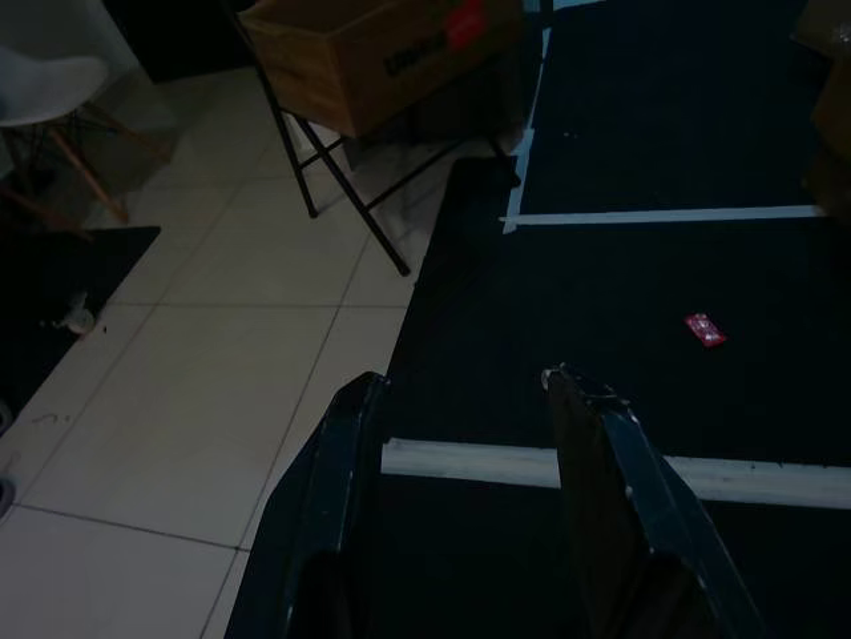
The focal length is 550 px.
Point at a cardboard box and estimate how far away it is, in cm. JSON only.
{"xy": [347, 63], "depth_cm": 85.8}
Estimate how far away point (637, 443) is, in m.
0.08
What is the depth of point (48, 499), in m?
1.07
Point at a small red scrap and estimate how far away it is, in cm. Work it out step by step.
Pixel: (698, 322)
Edge pixels: (692, 316), (719, 345)
Span in the image = √((719 − 692)² + (345 − 316)²) = 40 px
Actual span ≈ 6.7 cm
Depth = focal length × actual span / span in the image = 550 × 6.7 / 40 = 92.1 cm
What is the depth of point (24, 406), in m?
1.26
